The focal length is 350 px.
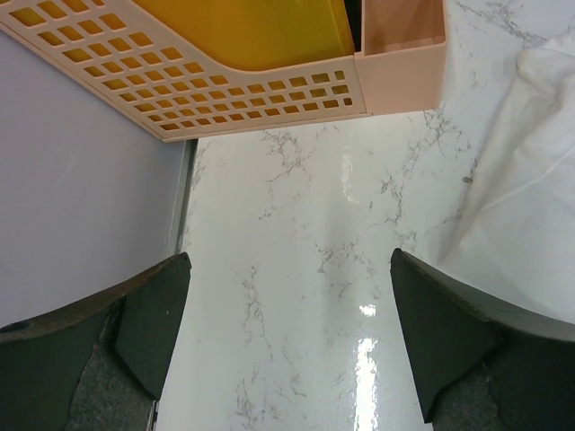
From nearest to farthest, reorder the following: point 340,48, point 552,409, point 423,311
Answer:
1. point 552,409
2. point 423,311
3. point 340,48

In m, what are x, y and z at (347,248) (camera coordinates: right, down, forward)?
(0.051, 0.030, 0.331)

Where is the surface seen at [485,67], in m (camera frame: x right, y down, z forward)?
(0.185, -0.143, 0.334)

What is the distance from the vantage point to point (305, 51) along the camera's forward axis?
286mm

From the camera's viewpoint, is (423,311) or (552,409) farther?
(423,311)

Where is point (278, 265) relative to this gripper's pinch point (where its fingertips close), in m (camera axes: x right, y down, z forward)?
(-0.013, 0.029, 0.199)

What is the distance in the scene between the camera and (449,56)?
1.144 ft

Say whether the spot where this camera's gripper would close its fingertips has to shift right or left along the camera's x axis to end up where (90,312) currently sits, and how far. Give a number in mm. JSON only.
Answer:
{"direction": "left", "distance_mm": 47}

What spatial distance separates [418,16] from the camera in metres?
0.334

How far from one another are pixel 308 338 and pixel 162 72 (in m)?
0.273

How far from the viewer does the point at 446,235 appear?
0.306m

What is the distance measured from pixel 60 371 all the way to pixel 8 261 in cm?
27.2

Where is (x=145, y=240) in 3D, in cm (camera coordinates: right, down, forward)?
(-17.2, 2.7, 41.0)

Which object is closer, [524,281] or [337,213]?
[524,281]

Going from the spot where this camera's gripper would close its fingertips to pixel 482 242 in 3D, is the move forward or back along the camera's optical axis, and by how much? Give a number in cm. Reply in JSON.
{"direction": "forward", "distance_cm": 12.0}

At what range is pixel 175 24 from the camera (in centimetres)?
25.9

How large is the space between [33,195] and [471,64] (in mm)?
415

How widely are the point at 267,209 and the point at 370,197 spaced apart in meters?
0.106

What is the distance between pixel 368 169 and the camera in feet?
1.130

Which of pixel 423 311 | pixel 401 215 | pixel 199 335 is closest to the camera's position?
pixel 423 311

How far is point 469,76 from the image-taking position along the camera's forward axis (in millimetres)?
337

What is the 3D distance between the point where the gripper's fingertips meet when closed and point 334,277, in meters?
0.187

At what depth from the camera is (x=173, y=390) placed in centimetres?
35.0

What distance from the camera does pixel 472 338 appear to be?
8.2cm

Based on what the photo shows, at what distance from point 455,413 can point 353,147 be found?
0.958 ft

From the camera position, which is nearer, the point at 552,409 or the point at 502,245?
the point at 552,409

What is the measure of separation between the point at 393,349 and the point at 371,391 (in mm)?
39
